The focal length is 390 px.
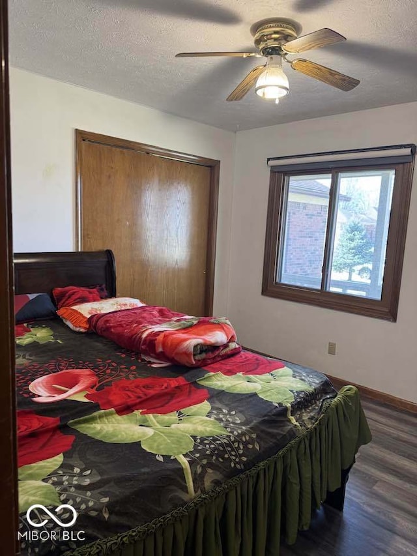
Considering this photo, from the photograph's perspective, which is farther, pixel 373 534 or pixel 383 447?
pixel 383 447

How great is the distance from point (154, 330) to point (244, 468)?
3.08 ft

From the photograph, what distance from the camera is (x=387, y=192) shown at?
3.27 meters

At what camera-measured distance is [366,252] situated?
3.43 meters

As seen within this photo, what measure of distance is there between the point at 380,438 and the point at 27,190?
3.11m

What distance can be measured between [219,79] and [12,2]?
1342 millimetres

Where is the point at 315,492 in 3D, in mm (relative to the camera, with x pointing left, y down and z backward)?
(-469, 943, -1711)

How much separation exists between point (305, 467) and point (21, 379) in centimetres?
129

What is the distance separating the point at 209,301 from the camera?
171 inches

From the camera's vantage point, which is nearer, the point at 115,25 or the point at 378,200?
the point at 115,25

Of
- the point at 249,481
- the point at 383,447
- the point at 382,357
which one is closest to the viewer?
the point at 249,481

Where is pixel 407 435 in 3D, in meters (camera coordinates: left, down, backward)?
(-1.41, 1.12, -2.75)

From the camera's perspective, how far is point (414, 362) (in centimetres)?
313

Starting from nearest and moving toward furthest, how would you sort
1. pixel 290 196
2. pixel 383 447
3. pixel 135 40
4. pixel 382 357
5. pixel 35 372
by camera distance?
pixel 35 372 < pixel 135 40 < pixel 383 447 < pixel 382 357 < pixel 290 196

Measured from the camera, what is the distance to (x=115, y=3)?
1818 millimetres

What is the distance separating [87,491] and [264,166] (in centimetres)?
360

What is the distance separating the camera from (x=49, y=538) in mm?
934

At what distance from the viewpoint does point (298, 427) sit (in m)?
1.65

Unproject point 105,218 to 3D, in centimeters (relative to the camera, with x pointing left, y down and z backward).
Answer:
(90, -51, -338)

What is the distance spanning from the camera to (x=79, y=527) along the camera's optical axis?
98 centimetres

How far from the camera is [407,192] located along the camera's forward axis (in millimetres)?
3109

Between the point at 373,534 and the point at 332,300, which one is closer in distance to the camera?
the point at 373,534

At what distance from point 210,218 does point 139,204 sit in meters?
0.91
